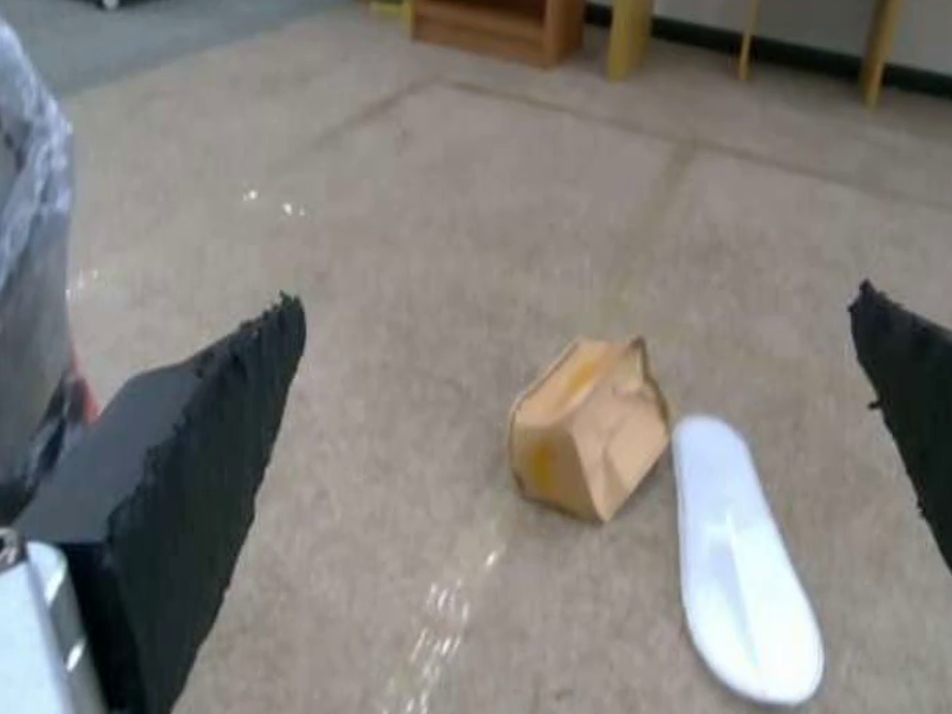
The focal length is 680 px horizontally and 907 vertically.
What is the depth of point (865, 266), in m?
1.044
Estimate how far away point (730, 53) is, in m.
1.942
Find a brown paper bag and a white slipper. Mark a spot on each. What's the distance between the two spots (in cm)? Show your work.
Brown paper bag: at (589, 429), depth ≈ 61.7 cm
White slipper: at (755, 632), depth ≈ 53.2 cm
Difference in the image plane ≈ 16.7 cm
Depth difference = 61.7 − 53.2 = 8.5 cm
Total distance = √(difference in the image plane² + depth difference²) = √(16.7² + 8.5²) = 18.7 cm
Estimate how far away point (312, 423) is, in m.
0.692
